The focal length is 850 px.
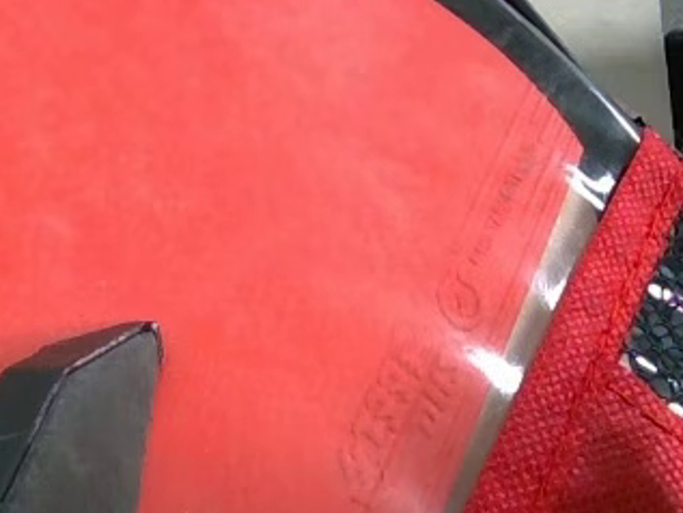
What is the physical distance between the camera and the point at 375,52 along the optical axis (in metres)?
0.137

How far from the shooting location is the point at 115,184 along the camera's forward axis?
11.9 cm

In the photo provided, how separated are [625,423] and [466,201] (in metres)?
0.040

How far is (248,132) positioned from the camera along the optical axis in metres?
0.127

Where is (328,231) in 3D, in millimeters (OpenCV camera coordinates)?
(-2, -3, 123)

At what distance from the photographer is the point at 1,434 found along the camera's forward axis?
0.071m

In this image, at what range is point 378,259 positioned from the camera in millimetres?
123

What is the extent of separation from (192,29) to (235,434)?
65 mm

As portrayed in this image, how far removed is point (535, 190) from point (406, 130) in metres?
0.022

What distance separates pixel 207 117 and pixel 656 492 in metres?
0.084

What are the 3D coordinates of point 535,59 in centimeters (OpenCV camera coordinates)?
(3.3, -3.3, 14.1)

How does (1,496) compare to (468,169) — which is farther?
(468,169)

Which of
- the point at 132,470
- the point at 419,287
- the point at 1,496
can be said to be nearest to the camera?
the point at 1,496

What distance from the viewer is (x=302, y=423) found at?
11.0 cm

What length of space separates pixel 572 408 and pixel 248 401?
44mm

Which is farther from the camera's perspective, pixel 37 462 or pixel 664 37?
pixel 664 37

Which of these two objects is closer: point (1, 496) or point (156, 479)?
point (1, 496)

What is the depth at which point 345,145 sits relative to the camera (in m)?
0.129

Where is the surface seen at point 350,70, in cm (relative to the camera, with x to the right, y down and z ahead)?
(0.1, -3.0, 13.5)

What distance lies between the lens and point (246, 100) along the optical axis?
0.424ft

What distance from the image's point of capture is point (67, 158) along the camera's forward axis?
0.119 m

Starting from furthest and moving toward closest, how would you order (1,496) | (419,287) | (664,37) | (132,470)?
(664,37) > (419,287) > (132,470) > (1,496)

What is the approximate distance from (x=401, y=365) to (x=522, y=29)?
65mm
